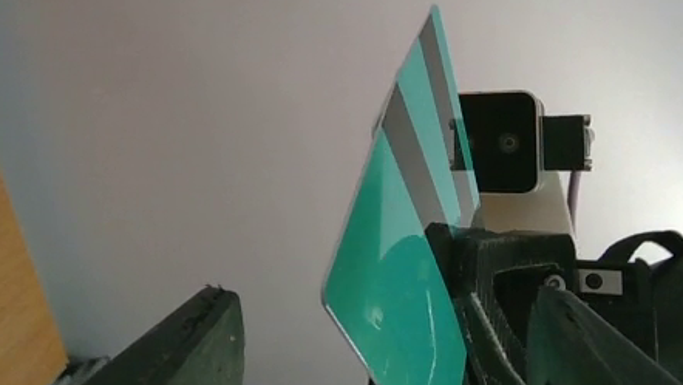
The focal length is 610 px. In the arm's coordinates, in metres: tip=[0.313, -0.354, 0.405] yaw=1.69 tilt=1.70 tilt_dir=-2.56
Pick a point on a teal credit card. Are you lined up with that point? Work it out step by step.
Teal credit card: pixel (383, 296)
Where the gripper would land if lowered vertically: (350, 330)
Gap right in the picture ≈ 0.001 m
Gap up in the picture ≈ 0.016 m
Picture right, in the arm's axes = (cos(yaw), sin(yaw)) = (cos(1.69), sin(1.69)) = (-0.119, 0.993)
Picture up, in the arm's axes = (-sin(yaw), cos(yaw)) = (-0.993, -0.119)
Move = gap right × picture right + gap up × picture up = 0.001 × (-0.119, 0.993) + 0.016 × (-0.993, -0.119) = (-0.016, -0.001) m
Goal = tip + move = (0.313, -0.354) + (-0.016, -0.001) = (0.297, -0.355) m
Length of the move = √((-0.016)² + (-0.001)²) = 0.016 m
Lined up (within 0.02 m)? 0.016 < 0.02, so yes
